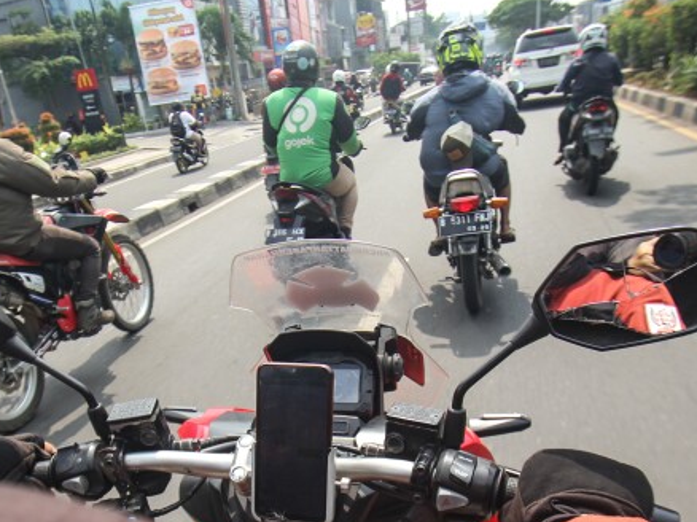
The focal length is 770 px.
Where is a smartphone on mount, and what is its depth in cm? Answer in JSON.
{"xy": [293, 444], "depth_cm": 69.1}
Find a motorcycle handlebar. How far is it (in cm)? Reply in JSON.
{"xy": [363, 473], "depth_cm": 69.8}
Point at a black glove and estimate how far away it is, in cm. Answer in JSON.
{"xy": [572, 494], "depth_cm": 67.1}
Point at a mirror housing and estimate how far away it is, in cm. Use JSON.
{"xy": [643, 287], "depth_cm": 70.8}
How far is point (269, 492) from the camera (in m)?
0.70
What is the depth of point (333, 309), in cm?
99.5
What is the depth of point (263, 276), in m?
1.00
